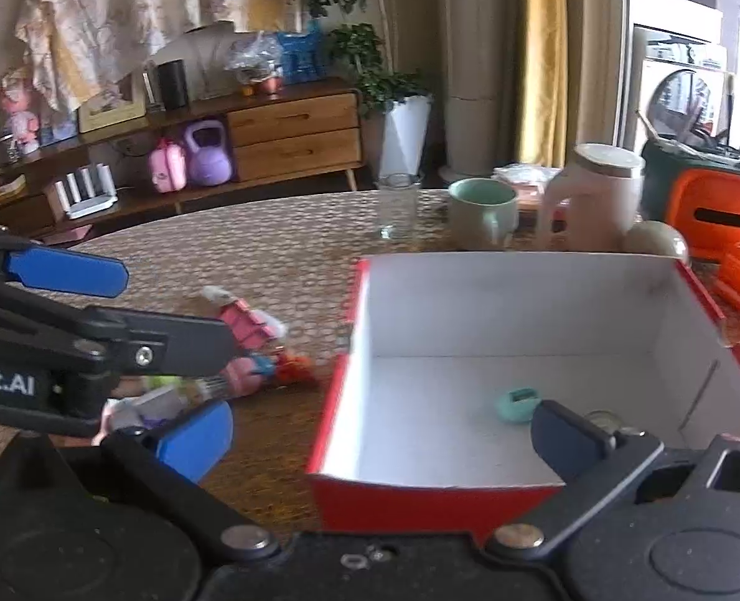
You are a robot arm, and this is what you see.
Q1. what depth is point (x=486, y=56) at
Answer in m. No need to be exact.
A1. approximately 1.58 meters

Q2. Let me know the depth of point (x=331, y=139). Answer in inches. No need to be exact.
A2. approximately 68 inches

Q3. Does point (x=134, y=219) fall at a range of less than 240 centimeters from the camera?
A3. yes

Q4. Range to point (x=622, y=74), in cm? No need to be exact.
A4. approximately 138 centimeters

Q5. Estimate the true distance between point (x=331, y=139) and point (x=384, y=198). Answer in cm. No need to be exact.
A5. approximately 127 centimeters

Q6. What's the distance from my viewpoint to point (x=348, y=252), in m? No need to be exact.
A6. approximately 0.59 meters

